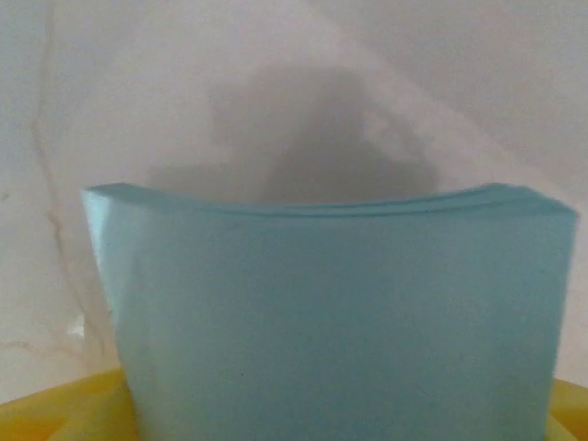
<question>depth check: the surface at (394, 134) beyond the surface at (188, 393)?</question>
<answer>Yes</answer>
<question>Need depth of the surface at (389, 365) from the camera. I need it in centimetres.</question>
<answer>5.5</answer>
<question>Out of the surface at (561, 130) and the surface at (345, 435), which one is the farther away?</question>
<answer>surface at (561, 130)</answer>
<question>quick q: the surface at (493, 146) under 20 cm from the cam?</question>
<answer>Yes</answer>
